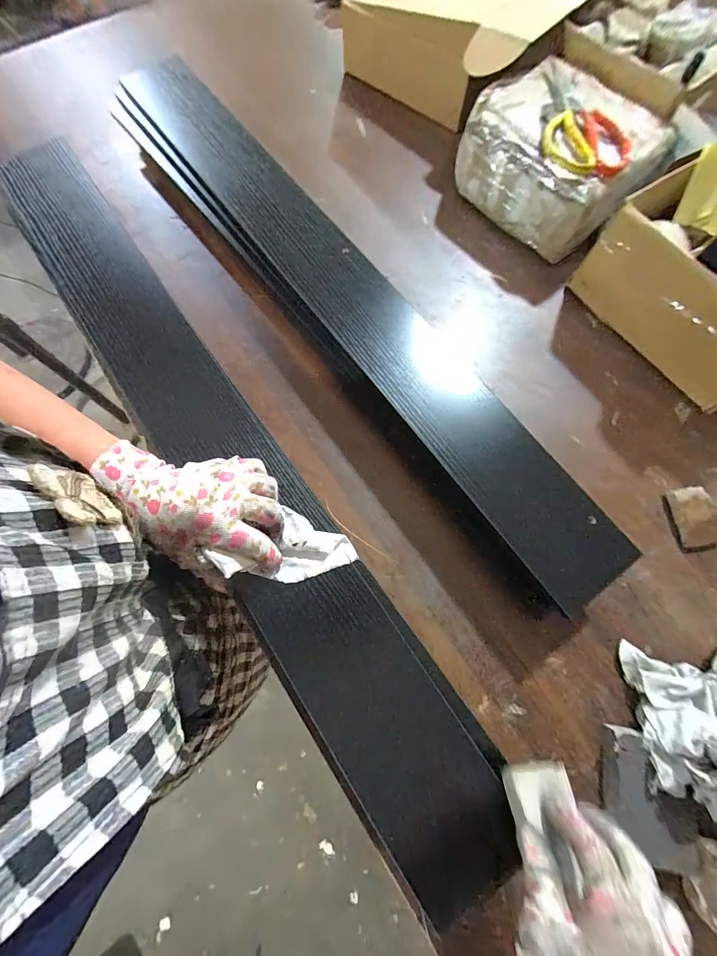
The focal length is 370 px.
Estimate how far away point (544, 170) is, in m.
0.468
